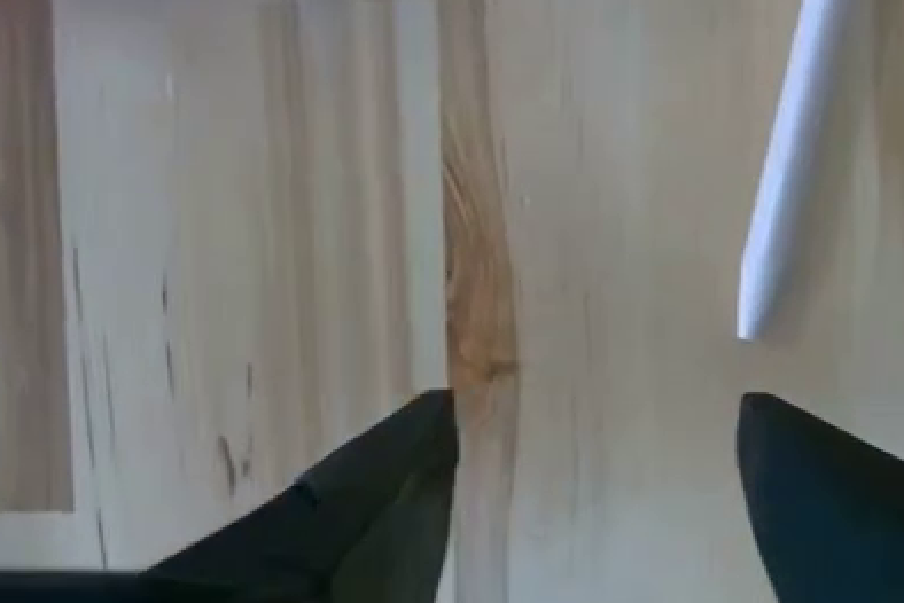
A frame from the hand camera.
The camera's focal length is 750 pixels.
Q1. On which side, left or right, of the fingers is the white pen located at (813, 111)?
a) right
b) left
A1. a

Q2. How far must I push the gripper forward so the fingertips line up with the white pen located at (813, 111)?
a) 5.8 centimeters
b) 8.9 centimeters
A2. a

